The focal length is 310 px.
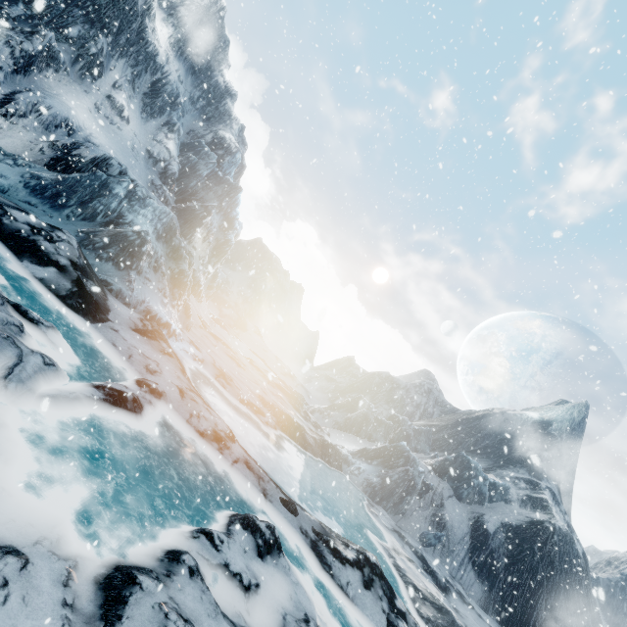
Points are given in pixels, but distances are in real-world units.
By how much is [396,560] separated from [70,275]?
2032 centimetres

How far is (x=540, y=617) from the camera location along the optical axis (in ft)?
81.8

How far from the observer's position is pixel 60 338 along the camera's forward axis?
8.33 meters

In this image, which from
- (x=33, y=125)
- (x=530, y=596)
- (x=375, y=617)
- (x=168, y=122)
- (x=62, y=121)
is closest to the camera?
(x=375, y=617)

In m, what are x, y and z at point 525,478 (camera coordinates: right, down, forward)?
(26.72, 20.80, 39.50)

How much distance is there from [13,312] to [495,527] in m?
39.5

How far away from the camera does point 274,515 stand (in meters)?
9.91

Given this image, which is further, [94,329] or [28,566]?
[94,329]

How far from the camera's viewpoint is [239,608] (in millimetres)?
5625

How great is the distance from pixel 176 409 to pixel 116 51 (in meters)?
30.9

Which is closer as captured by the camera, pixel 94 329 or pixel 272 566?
pixel 272 566

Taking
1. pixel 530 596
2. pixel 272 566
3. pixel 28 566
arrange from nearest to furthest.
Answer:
pixel 28 566
pixel 272 566
pixel 530 596

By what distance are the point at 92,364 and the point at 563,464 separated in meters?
64.4

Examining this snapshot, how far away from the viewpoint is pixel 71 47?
21.7 m

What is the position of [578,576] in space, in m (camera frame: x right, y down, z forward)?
(23.85, 23.68, 28.22)

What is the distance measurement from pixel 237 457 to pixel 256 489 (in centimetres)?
122

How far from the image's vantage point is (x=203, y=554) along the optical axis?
592 cm

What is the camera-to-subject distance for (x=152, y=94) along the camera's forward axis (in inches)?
1166

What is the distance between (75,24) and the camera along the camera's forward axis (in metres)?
21.8

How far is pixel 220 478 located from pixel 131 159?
27200 mm

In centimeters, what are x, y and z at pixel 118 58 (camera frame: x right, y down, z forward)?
(-1609, -2101, 2581)

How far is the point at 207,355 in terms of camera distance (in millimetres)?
20172

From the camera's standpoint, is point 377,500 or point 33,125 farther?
point 377,500
